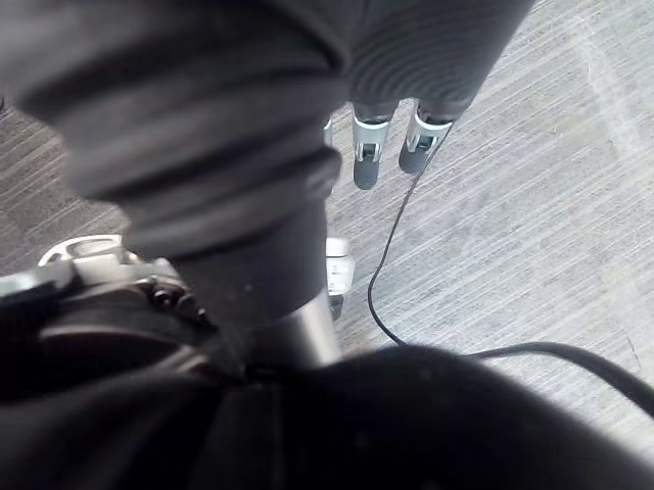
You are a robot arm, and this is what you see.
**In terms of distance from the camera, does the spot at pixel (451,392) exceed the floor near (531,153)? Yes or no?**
No

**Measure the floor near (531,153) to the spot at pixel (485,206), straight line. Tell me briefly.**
The distance separating the floor near (531,153) and the spot at pixel (485,206) is roughly 14.3 centimetres.

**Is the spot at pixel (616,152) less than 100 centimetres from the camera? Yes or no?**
Yes

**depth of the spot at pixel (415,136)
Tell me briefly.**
The spot at pixel (415,136) is at a depth of 14.2 centimetres.

